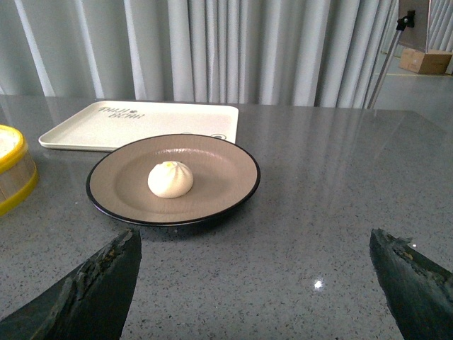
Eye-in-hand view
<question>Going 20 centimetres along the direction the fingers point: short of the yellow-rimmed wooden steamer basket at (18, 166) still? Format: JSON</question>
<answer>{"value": true}</answer>
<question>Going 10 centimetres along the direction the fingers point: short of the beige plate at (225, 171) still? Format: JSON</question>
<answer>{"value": true}</answer>
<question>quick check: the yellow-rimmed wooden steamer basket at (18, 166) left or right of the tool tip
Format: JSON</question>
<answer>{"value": "left"}</answer>
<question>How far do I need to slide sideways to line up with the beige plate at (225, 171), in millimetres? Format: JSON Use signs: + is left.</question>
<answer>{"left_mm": 11}</answer>
